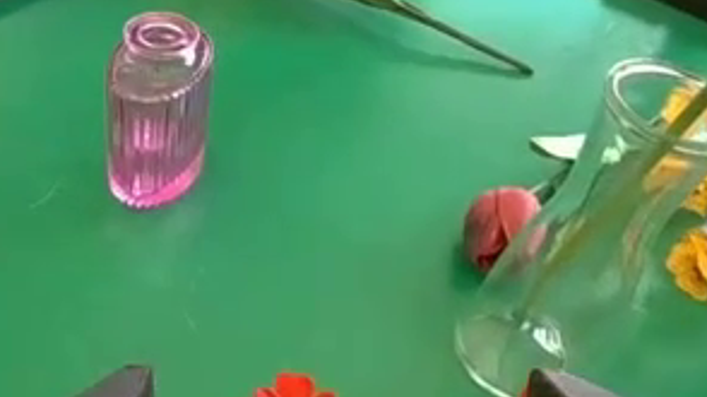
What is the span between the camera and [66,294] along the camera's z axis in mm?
340

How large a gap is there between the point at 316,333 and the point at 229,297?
0.044 metres

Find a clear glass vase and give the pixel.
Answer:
(599, 224)

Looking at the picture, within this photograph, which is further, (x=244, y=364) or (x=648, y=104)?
(x=244, y=364)

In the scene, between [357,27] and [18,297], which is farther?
[357,27]

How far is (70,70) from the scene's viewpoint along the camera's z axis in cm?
45.9

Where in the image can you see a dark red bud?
[503, 224]

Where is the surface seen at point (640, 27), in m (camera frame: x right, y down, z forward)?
(0.211, -0.126, 0.630)

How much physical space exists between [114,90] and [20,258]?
9.1cm

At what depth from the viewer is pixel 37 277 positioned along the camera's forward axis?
0.343 m

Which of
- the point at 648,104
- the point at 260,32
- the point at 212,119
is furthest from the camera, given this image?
the point at 260,32

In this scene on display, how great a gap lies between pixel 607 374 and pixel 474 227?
9.3cm

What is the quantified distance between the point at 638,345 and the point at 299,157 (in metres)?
0.199

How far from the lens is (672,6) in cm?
66.6

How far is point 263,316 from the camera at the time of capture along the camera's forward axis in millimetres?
355

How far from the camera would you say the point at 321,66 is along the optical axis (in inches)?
20.20

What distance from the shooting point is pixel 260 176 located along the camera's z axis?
1.393 ft

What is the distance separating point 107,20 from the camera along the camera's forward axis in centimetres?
50.4

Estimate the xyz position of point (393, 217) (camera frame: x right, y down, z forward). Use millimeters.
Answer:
(19, 11, 421)
